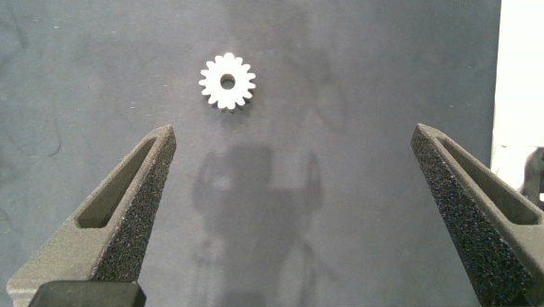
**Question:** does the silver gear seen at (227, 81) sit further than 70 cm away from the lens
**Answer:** No

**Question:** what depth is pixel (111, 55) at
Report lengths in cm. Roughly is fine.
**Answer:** About 29 cm

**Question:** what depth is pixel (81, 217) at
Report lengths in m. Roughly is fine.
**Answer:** About 0.08 m

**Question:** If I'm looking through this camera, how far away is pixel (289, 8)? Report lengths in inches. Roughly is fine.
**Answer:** About 12 in

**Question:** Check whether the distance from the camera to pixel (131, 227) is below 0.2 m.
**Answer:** Yes

